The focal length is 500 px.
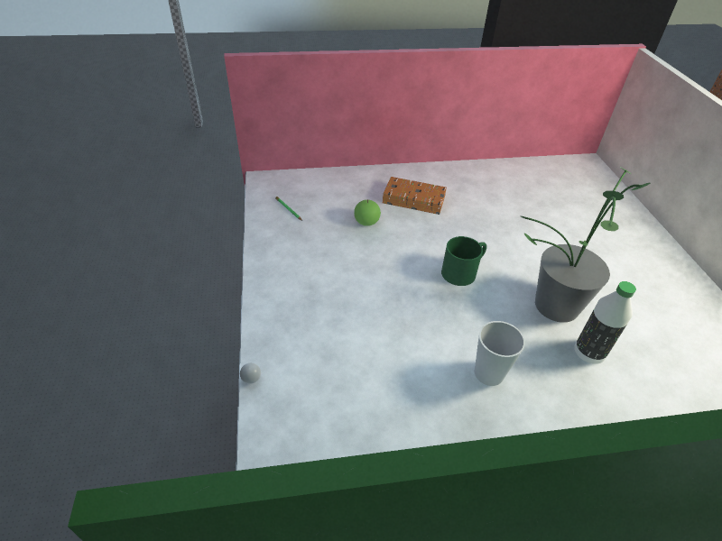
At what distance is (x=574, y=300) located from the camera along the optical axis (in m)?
1.031

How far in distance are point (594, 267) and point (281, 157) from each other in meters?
0.904

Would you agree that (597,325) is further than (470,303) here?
No

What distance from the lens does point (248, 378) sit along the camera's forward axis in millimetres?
937

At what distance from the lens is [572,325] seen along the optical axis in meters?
1.094

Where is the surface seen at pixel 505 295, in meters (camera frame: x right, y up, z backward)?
(0.336, -0.058, -1.155)

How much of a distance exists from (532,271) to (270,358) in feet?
2.168

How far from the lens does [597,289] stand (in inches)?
39.74

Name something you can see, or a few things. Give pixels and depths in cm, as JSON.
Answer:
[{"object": "box", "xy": [414, 195], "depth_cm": 137.0}, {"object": "mug", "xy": [458, 267], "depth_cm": 113.3}, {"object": "cup", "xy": [500, 343], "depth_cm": 97.8}, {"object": "ball", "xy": [250, 372], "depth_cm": 93.7}]

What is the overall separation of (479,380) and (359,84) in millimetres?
846

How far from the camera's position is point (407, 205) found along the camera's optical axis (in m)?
1.375

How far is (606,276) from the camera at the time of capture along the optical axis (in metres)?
1.028

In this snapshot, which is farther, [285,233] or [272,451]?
[285,233]

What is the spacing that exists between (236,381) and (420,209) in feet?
3.630

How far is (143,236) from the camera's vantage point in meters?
2.622

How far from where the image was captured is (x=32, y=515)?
63.76 inches

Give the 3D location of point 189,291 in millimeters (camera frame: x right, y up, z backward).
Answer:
(-811, -100, -2351)

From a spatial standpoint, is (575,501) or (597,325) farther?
(597,325)
